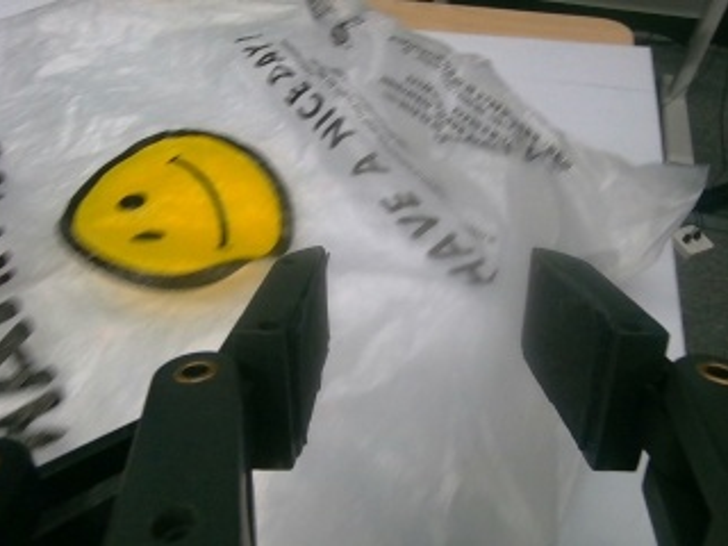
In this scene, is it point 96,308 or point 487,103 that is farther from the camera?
point 487,103

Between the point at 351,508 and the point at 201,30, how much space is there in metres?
0.292

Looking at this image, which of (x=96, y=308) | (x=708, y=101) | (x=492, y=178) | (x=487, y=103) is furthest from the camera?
(x=708, y=101)

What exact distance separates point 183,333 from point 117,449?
4.30 inches

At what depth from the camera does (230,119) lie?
0.250 m

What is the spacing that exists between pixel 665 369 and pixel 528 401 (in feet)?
0.303

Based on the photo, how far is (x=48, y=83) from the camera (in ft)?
0.949

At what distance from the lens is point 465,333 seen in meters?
0.166

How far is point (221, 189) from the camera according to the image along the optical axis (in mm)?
216

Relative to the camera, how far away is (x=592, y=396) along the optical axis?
7.8 centimetres

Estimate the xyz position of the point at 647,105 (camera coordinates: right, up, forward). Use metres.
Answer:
(0.152, 0.090, 0.256)

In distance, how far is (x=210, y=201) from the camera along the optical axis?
0.700 ft

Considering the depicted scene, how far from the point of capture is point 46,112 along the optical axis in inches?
10.58

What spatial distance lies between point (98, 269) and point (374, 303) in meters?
0.108

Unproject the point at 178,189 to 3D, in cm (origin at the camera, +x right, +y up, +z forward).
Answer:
(-8.0, 3.6, 21.8)

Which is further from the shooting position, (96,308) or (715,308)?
(715,308)

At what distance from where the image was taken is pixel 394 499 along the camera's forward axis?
132 mm

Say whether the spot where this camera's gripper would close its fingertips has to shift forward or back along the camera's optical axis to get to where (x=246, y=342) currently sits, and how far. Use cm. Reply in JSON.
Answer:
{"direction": "back", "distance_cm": 3.5}

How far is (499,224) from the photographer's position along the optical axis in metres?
0.192

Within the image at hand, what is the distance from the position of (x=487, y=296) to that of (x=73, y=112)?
23.7 centimetres

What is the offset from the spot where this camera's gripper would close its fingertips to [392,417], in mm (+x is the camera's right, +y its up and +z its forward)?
(-6, -35, 35)

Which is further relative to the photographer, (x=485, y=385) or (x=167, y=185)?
(x=167, y=185)

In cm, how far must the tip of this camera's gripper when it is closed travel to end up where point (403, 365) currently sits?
5.1

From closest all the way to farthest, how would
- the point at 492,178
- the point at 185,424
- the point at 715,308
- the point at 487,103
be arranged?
1. the point at 185,424
2. the point at 492,178
3. the point at 487,103
4. the point at 715,308

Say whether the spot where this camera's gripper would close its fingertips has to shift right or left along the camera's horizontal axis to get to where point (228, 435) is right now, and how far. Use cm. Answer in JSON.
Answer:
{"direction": "left", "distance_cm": 3.1}

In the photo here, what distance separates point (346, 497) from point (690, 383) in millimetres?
97

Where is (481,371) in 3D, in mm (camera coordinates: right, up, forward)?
(38, -32, 160)
